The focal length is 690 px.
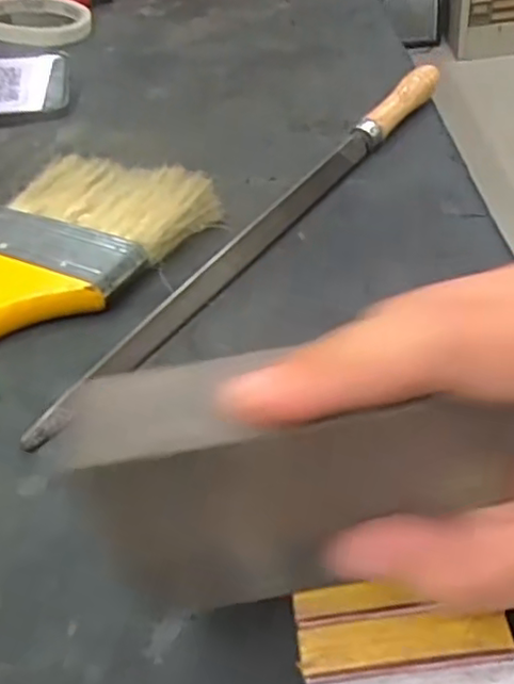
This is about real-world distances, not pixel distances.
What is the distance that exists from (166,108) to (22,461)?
12.56 inches

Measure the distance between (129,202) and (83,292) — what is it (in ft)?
0.221

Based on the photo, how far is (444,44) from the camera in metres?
2.408

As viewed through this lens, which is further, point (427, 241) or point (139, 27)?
point (139, 27)

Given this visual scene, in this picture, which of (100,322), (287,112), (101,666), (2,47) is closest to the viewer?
(101,666)

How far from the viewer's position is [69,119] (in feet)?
1.627

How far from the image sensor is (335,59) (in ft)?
1.758

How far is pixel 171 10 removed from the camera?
66.1 centimetres

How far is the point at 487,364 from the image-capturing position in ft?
0.448

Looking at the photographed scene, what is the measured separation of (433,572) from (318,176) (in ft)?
0.862

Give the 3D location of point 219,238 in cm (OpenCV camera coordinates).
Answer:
(-2.0, -5.5, 36.0)

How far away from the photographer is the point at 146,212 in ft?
1.169

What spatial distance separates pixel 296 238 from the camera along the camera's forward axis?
35.9 cm

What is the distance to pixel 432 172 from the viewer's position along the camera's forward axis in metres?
0.390

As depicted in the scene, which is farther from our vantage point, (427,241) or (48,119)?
(48,119)

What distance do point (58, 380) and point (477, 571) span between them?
197 millimetres

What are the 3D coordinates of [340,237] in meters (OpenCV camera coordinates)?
(0.044, -0.055, 0.357)

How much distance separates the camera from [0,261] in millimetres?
344

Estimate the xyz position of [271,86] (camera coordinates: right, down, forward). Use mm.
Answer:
(11, -192, 509)

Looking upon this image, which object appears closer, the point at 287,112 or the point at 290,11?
the point at 287,112

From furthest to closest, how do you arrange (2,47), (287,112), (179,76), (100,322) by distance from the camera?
(2,47) > (179,76) > (287,112) > (100,322)

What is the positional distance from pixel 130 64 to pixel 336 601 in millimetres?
504

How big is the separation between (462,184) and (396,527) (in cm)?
26.2
